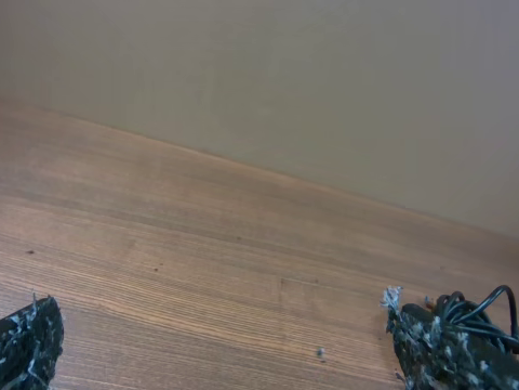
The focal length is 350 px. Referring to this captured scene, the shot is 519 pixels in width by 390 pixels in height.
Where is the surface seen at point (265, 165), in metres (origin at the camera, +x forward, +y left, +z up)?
(0.640, -0.009, 0.054)

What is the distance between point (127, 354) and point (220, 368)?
0.238ft

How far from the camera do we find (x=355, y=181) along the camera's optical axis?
65.6 centimetres

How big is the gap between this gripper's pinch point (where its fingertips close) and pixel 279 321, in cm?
25.8

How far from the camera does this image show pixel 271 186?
58.9 centimetres

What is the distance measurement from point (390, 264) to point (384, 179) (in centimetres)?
21.2

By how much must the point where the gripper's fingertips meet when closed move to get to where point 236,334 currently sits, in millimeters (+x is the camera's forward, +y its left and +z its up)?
(211, 13, -88)

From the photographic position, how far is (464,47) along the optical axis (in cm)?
54.6

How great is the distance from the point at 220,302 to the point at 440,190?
0.510m

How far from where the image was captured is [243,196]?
0.526 metres

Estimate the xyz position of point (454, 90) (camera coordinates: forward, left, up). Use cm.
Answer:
(57.8, -30.9, 16.6)

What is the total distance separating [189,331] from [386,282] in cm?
26.6

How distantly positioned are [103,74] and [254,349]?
1.609 ft

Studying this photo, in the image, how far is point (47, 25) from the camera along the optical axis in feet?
1.711

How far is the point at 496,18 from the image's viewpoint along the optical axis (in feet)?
1.728

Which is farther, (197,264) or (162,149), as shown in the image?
(162,149)

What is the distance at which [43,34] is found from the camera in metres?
0.528

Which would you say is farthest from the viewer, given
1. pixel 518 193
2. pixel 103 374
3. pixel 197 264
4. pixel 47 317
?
pixel 518 193

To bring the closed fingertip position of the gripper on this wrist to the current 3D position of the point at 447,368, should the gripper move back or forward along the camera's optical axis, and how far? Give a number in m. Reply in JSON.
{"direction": "back", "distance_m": 0.017}

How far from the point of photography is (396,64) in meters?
0.558

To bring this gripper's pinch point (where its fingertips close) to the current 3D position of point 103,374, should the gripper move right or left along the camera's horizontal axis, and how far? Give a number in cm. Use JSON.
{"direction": "left", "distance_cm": 10.2}

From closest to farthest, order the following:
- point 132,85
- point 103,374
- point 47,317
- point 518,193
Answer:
1. point 47,317
2. point 103,374
3. point 132,85
4. point 518,193

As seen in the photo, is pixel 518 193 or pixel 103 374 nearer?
pixel 103 374

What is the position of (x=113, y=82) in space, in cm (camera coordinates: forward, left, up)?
(56.6, 24.4, 18.7)

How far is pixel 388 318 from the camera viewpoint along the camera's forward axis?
388mm

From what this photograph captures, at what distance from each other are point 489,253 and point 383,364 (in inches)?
15.93

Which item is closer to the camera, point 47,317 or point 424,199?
point 47,317
